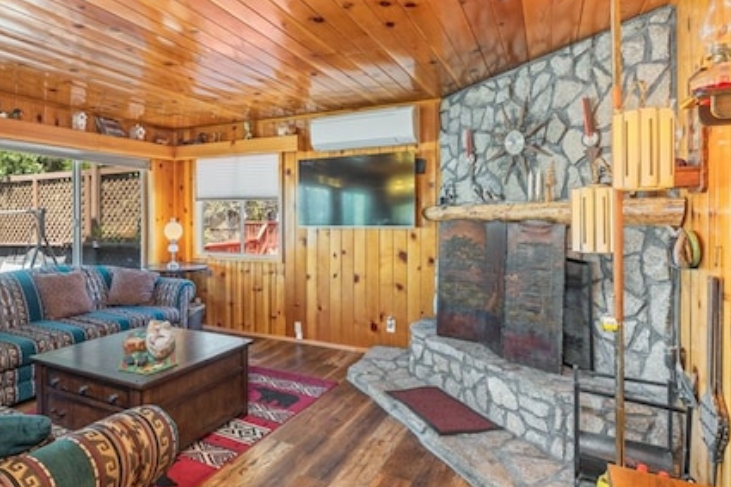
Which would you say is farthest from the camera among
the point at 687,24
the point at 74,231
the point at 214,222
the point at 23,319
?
the point at 214,222

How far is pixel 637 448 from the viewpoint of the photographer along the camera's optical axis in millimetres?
2306

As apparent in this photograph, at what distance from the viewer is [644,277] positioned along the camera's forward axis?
2641mm

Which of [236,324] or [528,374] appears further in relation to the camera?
[236,324]

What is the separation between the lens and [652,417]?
2.51m

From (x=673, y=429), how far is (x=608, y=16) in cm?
198

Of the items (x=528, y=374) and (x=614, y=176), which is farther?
(x=528, y=374)

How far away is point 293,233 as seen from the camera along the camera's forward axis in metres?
4.97

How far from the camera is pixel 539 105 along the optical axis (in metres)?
3.30

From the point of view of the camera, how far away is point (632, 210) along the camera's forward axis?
7.50 ft

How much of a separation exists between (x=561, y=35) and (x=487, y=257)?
141cm

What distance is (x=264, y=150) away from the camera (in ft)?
16.0

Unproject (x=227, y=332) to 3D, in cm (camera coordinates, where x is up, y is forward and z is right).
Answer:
(-99, 520, -156)

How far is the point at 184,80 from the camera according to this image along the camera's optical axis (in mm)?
3412

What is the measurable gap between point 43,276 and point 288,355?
225 cm

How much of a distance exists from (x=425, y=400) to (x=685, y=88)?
2.23 meters

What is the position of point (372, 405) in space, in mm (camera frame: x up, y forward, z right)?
(-1115, 3404, 19)

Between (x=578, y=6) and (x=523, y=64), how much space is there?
1.01 meters

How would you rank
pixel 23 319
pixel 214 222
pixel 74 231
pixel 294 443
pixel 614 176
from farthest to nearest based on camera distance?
pixel 214 222 > pixel 74 231 > pixel 23 319 > pixel 294 443 > pixel 614 176

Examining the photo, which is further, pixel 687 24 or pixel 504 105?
pixel 504 105

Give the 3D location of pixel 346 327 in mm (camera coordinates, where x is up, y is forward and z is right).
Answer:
(-825, 4780, -223)

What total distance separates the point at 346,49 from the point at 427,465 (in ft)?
7.90

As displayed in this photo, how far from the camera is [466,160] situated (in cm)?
400
